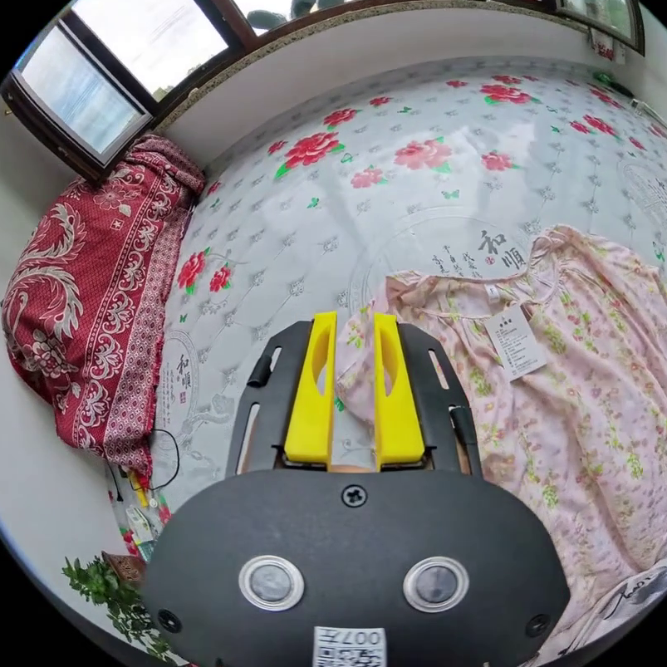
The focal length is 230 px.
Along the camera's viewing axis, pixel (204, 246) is 27.9 inches out.
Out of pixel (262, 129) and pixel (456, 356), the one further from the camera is pixel (262, 129).
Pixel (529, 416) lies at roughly 10.1 inches from the camera.
